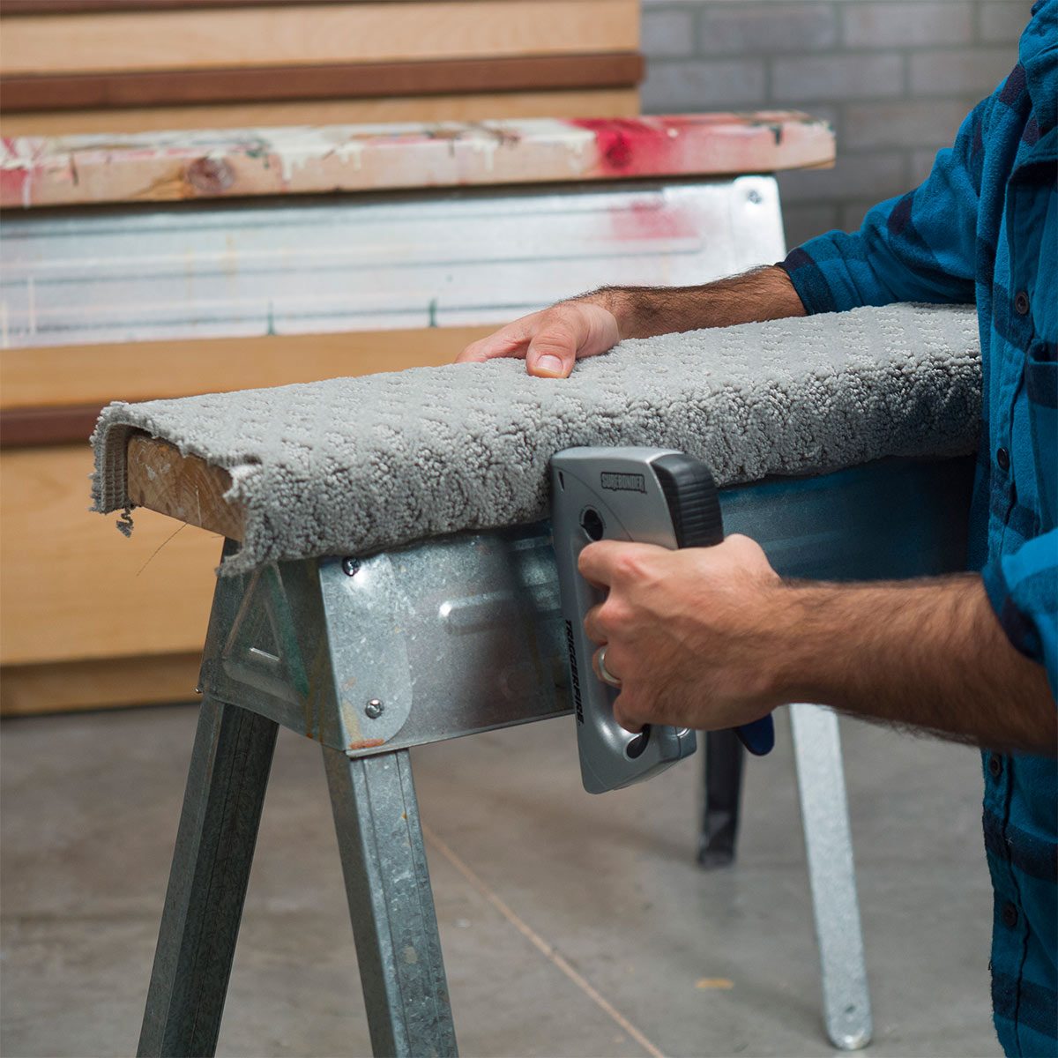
How far is the gray carpet at [525, 419] to the galvanized sawhorse leg at [819, 857]?
A: 0.4 metres
B: 0.8 metres
B
Is it more than 1 metre from the camera to the galvanized sawhorse leg at [819, 857]?
A: No
B: Yes
B
Guess how far the gray carpet is from the lens.
A: 2.1 metres
B: 1.0 metres
B
Report the depth value at the spot at pixel [830, 418].
A: 2.4 metres
B: 1.1 metres
B
What's the camera depth reading for the spot at pixel [973, 495]?
A: 4.8 metres
B: 1.2 metres
C: 2.4 metres
B
distance from the spot at pixel [448, 167] to the spot at pixel [320, 868]?
A: 0.7 metres
B: 0.4 metres
A
How far does the spot at pixel [320, 868] lie from the point of view of this shot?
A: 1.2 metres
B: 2.1 metres
C: 3.6 metres
B
distance from camera to the spot at pixel [448, 167]?
A: 1.0 metres
B: 3.8 metres
C: 7.3 metres
D: 2.0 metres
D
